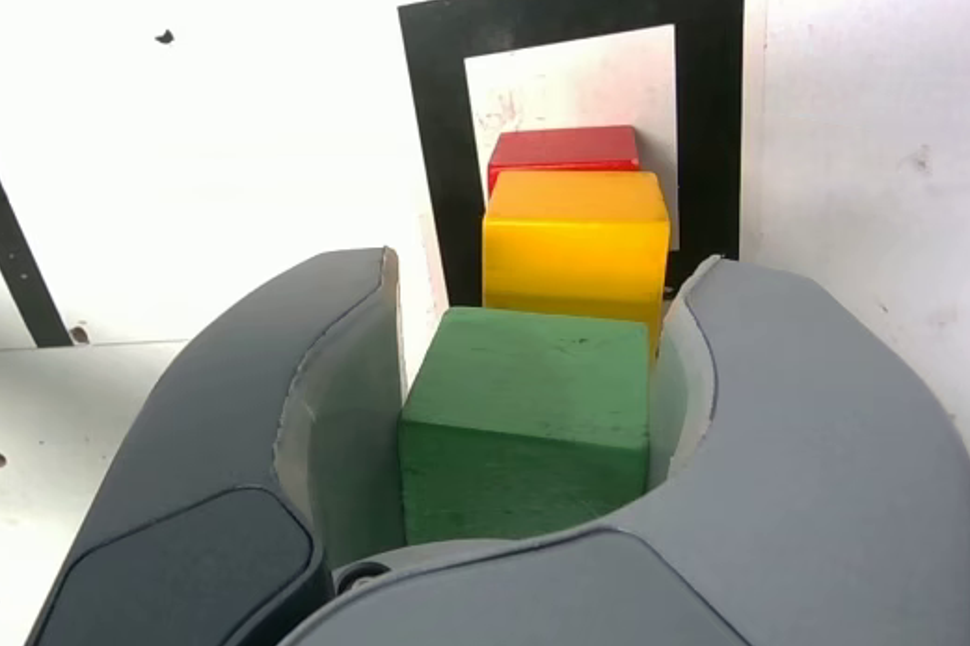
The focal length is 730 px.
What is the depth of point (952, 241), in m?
0.217
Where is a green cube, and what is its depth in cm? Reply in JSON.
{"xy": [559, 442], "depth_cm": 11.0}
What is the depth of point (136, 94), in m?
0.254
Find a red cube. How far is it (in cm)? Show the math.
Position in the image: (589, 146)
Edges: (488, 164), (634, 141)
Span in pixels = √((634 - 488)² + (164 - 141)²) = 148 px
Physical span ≈ 4.3 cm
Depth = focal length × physical span / span in pixels = 730 × 4.3 / 148 = 21.2 cm
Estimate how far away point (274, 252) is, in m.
0.272
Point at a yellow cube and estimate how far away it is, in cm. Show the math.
Position in the image: (576, 239)
Edges: (484, 241), (665, 261)
Span in pixels = √((665 - 484)² + (261 - 241)²) = 182 px
Physical span ≈ 4.0 cm
Depth = focal length × physical span / span in pixels = 730 × 4.0 / 182 = 16.0 cm
